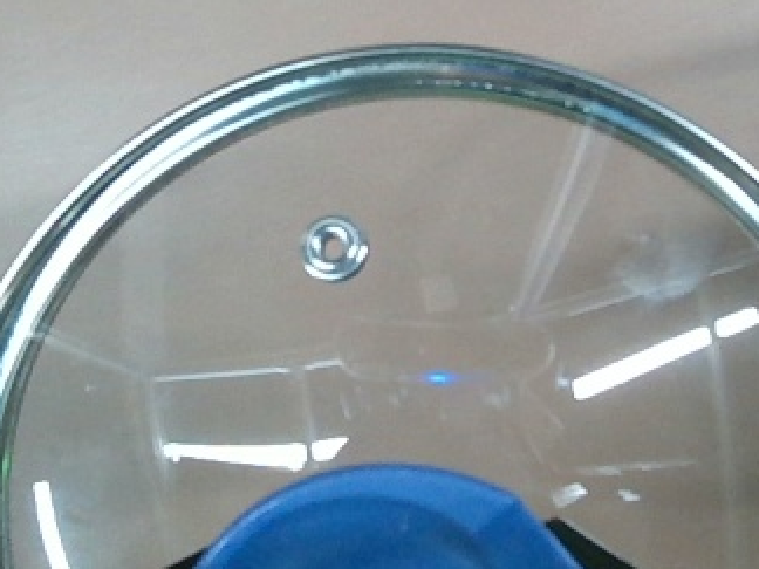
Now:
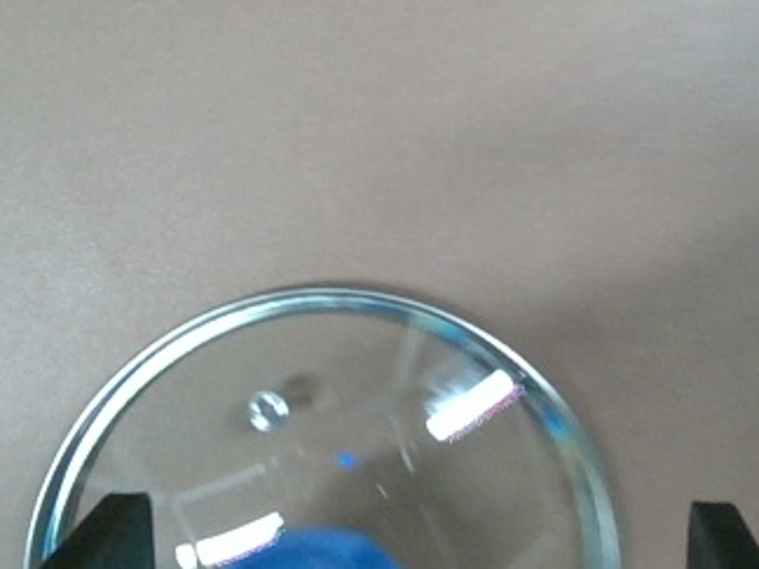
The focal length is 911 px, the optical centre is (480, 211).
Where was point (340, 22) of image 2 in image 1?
[170, 90]
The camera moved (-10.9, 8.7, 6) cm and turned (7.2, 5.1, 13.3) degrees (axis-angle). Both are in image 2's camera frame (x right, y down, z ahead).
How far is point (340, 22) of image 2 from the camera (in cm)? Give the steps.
In image 1: (170, 90)
Lens distortion: small
Corrected for the turn = (170, 90) rotated by (-7.2, -5.1, -13.3) degrees = (71, 288)
Disparity in x = 71 - 340 = -269 px
Pixels from centre = 71 - 480 = -409 px
Depth = (focal length × move right - pixels from centre × move ahead) / disparity = (911 × (-10.9) - (-409) × 6) / (-269) = (-9929.9 - (-2454)) / (-269) = -7475.9 / (-269) = 27.8 cm
